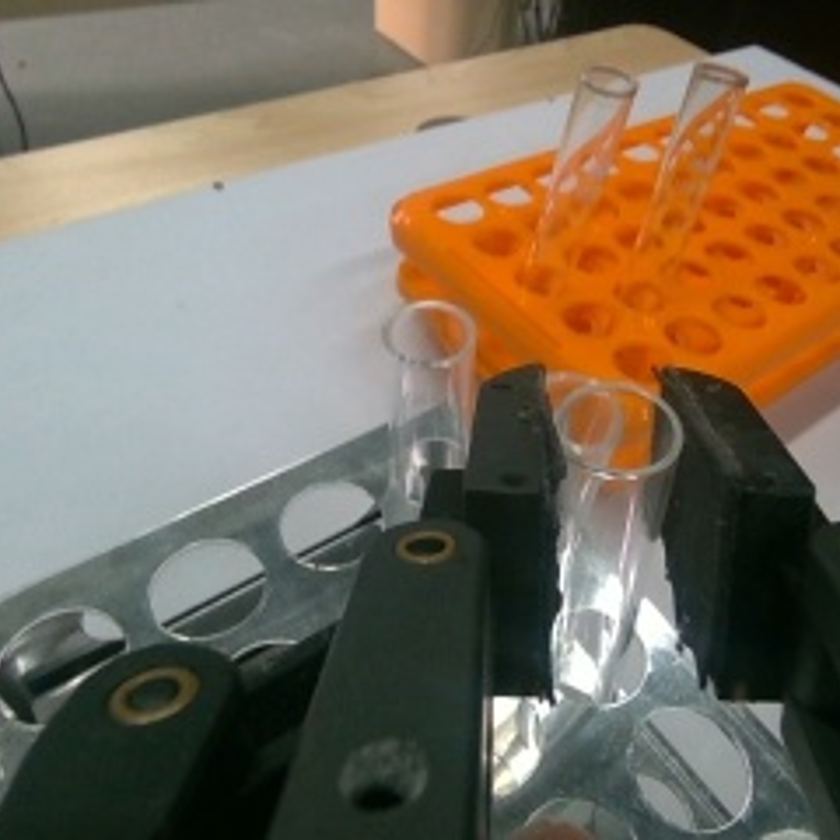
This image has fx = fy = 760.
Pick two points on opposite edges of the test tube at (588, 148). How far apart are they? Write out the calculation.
True span ≈ 6.8 cm
Endpoints: (546, 291), (613, 66)
Apparent span = √((613 - 546)² + (291 - 66)²) = 235 px
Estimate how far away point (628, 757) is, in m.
0.099
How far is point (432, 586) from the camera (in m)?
0.069
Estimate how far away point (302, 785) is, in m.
0.050
